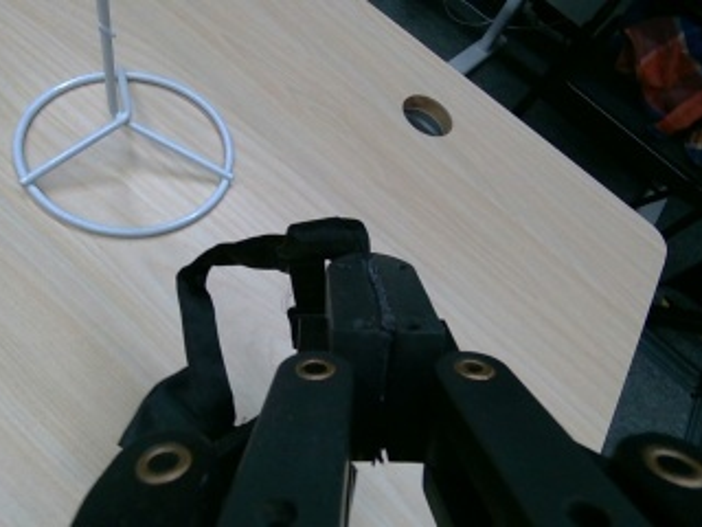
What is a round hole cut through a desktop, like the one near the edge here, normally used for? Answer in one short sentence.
It is normally used for passing cables through the desk.
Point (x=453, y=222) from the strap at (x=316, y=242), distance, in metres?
0.272 m
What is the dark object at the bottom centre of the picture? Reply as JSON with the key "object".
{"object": "robot gripper"}
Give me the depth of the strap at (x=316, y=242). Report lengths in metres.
0.127 m
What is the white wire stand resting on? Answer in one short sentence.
The white wire stand is resting on a light wood-grain table.
